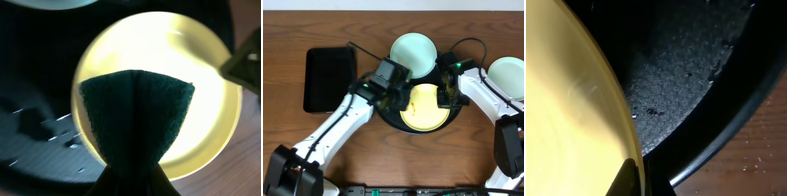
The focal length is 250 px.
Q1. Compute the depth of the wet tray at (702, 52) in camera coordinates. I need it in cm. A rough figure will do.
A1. 12

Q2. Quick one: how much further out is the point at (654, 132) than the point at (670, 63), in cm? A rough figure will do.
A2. 2

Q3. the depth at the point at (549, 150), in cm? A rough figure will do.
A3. 12

